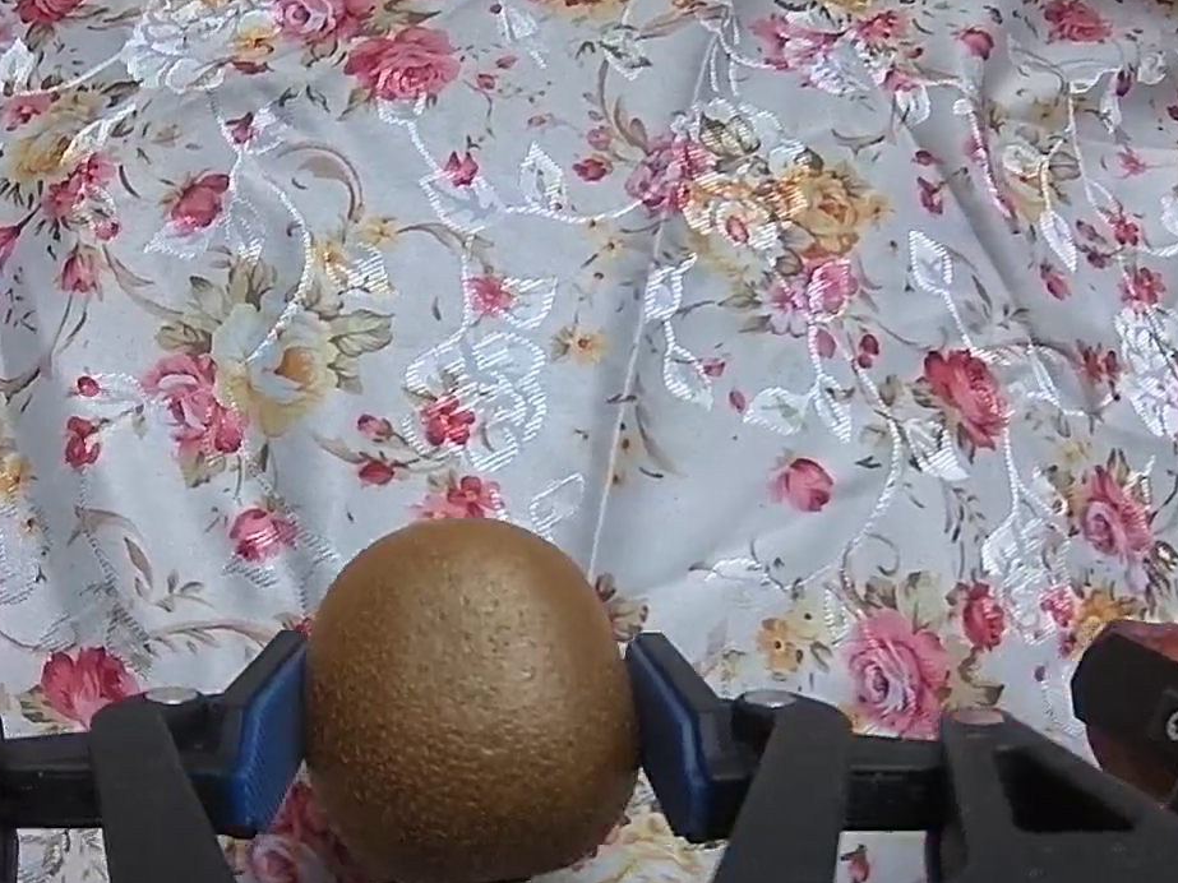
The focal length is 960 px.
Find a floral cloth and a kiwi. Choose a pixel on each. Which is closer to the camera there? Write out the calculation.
Floral cloth: at (849, 120), depth: about 23.8 cm
Kiwi: at (472, 743), depth: about 11.8 cm
Comparison: 11.8 < 23.8
Closer to the camera: kiwi
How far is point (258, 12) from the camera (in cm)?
23.5
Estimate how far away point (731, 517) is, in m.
0.20
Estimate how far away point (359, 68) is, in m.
0.23
